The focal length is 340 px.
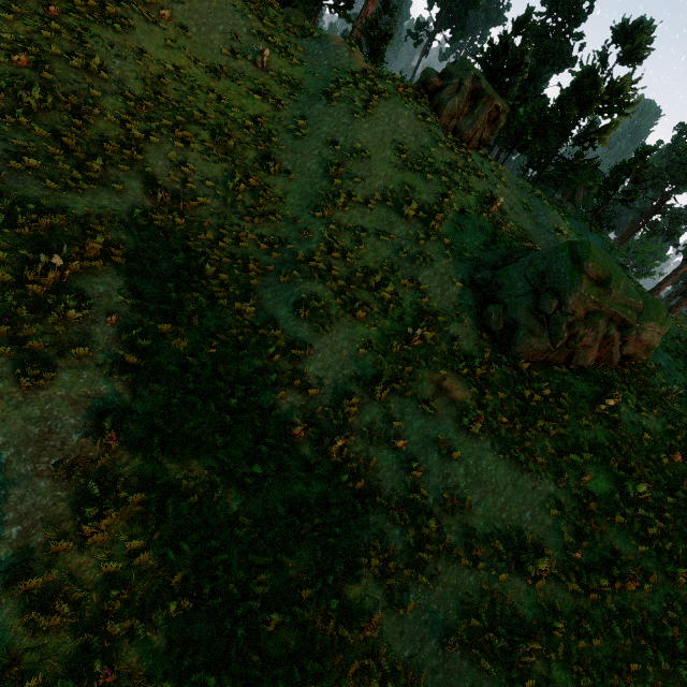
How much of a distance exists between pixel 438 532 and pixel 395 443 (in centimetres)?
231

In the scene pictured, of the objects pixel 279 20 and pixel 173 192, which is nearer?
pixel 173 192

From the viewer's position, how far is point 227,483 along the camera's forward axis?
23.4ft

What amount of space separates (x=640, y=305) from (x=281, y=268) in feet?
38.1

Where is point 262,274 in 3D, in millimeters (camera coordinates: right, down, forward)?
(-2511, -2145, 10641)

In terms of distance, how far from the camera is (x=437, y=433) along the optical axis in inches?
372

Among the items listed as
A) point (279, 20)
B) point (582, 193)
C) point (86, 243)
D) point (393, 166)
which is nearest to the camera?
point (86, 243)

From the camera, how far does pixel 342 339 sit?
10227mm

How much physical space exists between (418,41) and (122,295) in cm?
8368

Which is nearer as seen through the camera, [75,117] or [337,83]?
[75,117]

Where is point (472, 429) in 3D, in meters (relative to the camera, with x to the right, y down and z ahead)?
(3.54, 2.37, 9.41)

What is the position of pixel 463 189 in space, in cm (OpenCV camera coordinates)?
(491, -632, 1409)

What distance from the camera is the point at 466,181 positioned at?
47.5 feet

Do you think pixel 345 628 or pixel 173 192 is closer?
pixel 345 628

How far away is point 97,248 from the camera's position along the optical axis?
775 cm

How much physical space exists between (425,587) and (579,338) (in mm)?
8491

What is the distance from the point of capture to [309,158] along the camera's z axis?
501 inches

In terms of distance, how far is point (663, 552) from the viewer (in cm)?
880

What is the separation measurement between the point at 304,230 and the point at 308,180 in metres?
2.29

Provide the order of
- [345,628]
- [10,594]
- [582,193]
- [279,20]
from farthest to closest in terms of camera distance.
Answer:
[582,193], [279,20], [345,628], [10,594]

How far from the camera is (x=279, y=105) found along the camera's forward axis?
1312 centimetres

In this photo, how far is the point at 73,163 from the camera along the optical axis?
8.58m

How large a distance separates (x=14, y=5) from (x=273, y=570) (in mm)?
16028
